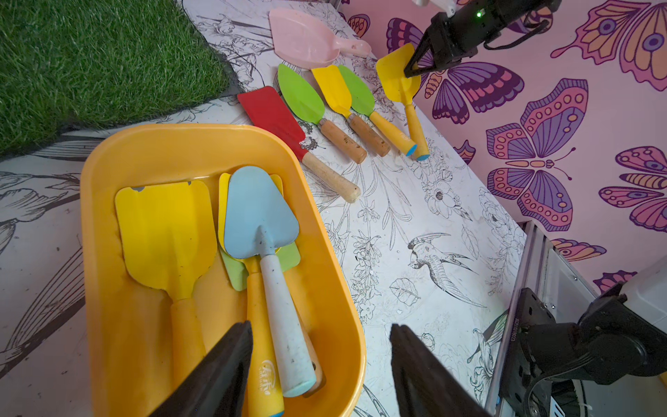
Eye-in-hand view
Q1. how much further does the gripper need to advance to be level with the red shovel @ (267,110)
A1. ~274 mm

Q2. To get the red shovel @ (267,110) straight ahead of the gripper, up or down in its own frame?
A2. Up

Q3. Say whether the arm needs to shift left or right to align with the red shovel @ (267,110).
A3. Left

